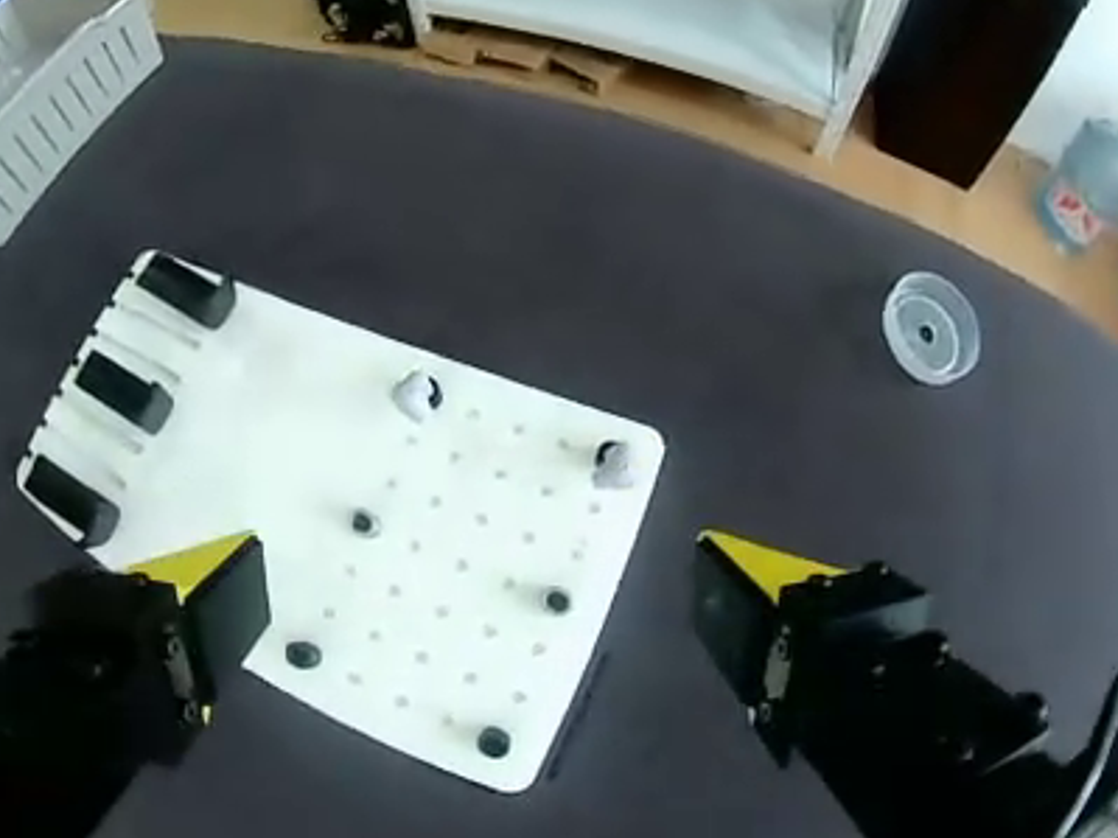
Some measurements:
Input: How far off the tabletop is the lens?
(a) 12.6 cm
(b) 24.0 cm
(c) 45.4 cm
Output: b
